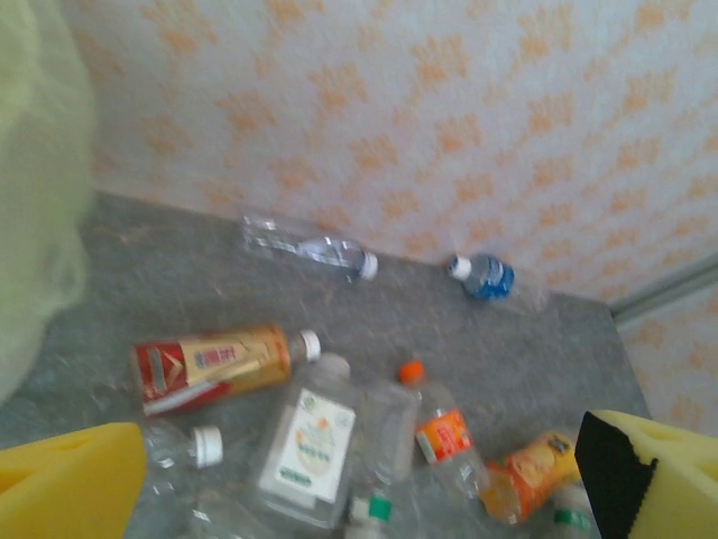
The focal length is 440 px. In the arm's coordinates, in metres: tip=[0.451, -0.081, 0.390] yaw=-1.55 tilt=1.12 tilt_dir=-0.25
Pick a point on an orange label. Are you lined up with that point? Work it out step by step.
Orange label: pixel (444, 437)
Spot straight below the gripper: (148, 535)
Gap right in the image ≈ 0.275 m
Gap up in the image ≈ 0.097 m
Image right, in the arm's axes = (cos(yaw), sin(yaw)) = (cos(-1.55), sin(-1.55)) = (0.021, -1.000)
Image up, in the arm's axes = (-sin(yaw), cos(yaw)) = (1.000, 0.021)
Move = gap right · image right + gap up · image up = 0.275 · (0.021, -1.000) + 0.097 · (1.000, 0.021) = (0.103, -0.273) m
Target = tip + move = (0.451, -0.081) + (0.103, -0.273) = (0.554, -0.354) m
Distance to move = √(0.103² + (-0.273)²) = 0.292 m
Lined up (within 0.02 m)? 0.292 ≥ 0.02, so no
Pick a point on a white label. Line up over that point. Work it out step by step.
White label: pixel (310, 466)
Spot straight below the gripper: (148, 535)
Gap right in the image ≈ 0.119 m
Gap up in the image ≈ 0.055 m
Image right, in the arm's axes = (cos(yaw), sin(yaw)) = (cos(-1.55), sin(-1.55)) = (0.021, -1.000)
Image up, in the arm's axes = (-sin(yaw), cos(yaw)) = (1.000, 0.021)
Move = gap right · image right + gap up · image up = 0.119 · (0.021, -1.000) + 0.055 · (1.000, 0.021) = (0.057, -0.118) m
Target = tip + move = (0.451, -0.081) + (0.057, -0.118) = (0.508, -0.199) m
Distance to move = √(0.057² + (-0.118)²) = 0.131 m
Lined up already (within 0.02 m)? 0.131 ≥ 0.02, so no
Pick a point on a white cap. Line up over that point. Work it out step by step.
White cap: pixel (208, 437)
Spot straight below the gripper: (148, 535)
Gap right in the image ≈ 0.024 m
Gap up in the image ≈ 0.071 m
Image right, in the arm's axes = (cos(yaw), sin(yaw)) = (cos(-1.55), sin(-1.55)) = (0.021, -1.000)
Image up, in the arm's axes = (-sin(yaw), cos(yaw)) = (1.000, 0.021)
Move = gap right · image right + gap up · image up = 0.024 · (0.021, -1.000) + 0.071 · (1.000, 0.021) = (0.072, -0.023) m
Target = tip + move = (0.451, -0.081) + (0.072, -0.023) = (0.523, -0.104) m
Distance to move = √(0.072² + (-0.023)²) = 0.076 m
Lined up already (within 0.02 m)? 0.076 ≥ 0.02, so no
